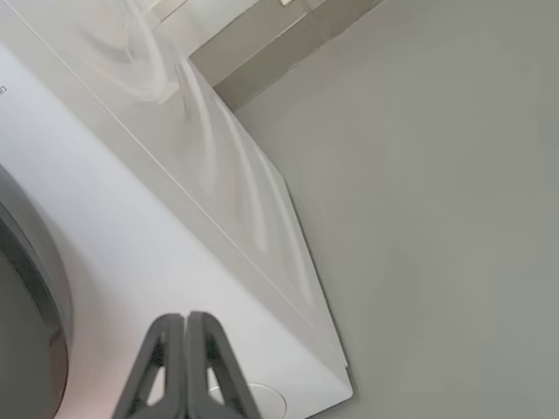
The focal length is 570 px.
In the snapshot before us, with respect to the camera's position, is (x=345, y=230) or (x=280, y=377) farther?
(x=345, y=230)

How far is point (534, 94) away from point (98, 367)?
0.650 metres

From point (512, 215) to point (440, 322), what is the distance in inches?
5.96

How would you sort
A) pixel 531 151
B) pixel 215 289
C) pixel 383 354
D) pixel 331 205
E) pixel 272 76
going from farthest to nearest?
1. pixel 272 76
2. pixel 331 205
3. pixel 531 151
4. pixel 383 354
5. pixel 215 289

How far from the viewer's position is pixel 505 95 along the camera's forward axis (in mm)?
854

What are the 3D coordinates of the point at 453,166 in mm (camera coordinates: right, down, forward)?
(220, -53, 815)

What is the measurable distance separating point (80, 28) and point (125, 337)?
0.906 ft

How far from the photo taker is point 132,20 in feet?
2.233

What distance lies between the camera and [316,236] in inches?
34.03

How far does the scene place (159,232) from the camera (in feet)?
1.444

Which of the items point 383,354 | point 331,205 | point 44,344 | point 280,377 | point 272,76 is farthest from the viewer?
point 272,76

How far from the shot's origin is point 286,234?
0.763 metres

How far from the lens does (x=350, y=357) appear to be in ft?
2.227

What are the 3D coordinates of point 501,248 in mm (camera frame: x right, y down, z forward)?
(237, 45, 680)

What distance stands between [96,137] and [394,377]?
0.418 meters

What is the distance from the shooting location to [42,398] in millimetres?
451

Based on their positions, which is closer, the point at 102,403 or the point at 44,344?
the point at 44,344

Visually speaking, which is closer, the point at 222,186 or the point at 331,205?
the point at 222,186

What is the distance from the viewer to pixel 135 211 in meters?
0.427

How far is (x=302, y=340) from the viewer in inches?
21.69

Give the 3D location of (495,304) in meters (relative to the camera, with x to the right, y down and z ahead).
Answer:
(0.218, 0.101, 0.631)

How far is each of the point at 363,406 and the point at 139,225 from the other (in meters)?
0.341

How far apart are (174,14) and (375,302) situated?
920mm
